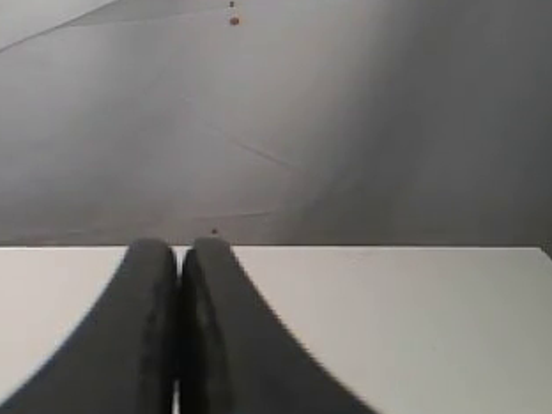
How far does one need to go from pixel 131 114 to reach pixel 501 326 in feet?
1.617

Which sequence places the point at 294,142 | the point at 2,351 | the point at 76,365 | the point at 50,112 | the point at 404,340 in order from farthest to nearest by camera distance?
the point at 294,142, the point at 50,112, the point at 404,340, the point at 2,351, the point at 76,365

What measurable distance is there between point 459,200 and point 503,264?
350 mm

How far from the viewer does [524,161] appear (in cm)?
108.0

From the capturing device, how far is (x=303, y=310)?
647 millimetres

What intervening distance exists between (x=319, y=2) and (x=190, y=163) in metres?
0.236

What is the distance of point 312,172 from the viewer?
3.409 feet

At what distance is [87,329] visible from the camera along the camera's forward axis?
0.090 metres

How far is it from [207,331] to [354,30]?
3.032 ft

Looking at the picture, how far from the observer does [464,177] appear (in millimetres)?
1075

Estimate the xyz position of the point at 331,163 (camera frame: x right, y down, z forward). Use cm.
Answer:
(6.5, -5.1, 103.9)

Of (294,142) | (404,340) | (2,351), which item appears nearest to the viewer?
(2,351)

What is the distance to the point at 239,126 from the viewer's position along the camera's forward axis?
1.004 meters

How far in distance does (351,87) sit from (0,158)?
1.346 feet

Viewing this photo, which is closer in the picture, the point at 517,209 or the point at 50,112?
the point at 50,112

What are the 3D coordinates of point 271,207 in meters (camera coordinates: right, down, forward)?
(-0.005, 0.001, 1.047)

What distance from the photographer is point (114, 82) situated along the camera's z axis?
37.78 inches

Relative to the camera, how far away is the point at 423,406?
0.551 m

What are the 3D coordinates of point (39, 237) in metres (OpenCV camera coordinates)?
(-0.278, 0.038, 1.015)

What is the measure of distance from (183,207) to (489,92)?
0.378 m

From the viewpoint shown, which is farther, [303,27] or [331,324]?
[303,27]

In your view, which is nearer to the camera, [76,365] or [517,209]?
[76,365]

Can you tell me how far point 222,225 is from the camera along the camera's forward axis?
1.045 meters
